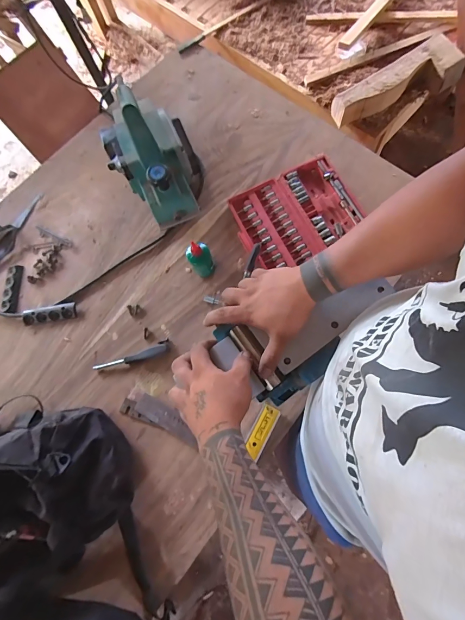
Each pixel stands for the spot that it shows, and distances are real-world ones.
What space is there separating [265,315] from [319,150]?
51.7 centimetres

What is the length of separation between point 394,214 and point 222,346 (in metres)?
0.294

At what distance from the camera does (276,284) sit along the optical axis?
0.445 m

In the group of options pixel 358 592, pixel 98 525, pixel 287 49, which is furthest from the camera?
pixel 287 49

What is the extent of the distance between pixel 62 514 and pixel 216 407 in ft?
1.142

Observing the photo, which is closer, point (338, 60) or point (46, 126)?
point (338, 60)

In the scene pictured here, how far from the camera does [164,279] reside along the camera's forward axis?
2.321ft

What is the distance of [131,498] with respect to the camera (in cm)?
57.5

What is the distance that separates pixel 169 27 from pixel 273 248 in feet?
4.970

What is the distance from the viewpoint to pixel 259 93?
2.635ft

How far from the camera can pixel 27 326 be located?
717mm

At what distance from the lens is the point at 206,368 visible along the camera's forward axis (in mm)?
438

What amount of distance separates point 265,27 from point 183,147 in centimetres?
107.8

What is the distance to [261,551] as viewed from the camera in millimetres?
297

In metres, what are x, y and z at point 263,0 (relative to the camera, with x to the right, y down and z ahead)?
(0.146, -1.344, 1.362)

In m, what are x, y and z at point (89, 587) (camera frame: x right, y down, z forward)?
(-0.228, 0.453, 0.562)

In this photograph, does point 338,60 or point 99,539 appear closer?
point 99,539

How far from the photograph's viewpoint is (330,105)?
1.164 m

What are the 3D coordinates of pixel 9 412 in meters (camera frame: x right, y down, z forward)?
(-0.415, 0.194, 0.663)

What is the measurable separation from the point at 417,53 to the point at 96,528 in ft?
5.523

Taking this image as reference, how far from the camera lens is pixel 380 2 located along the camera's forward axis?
1.302 meters

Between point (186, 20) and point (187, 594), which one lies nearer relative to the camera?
point (187, 594)

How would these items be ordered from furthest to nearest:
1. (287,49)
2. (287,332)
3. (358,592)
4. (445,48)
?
(287,49) → (445,48) → (358,592) → (287,332)
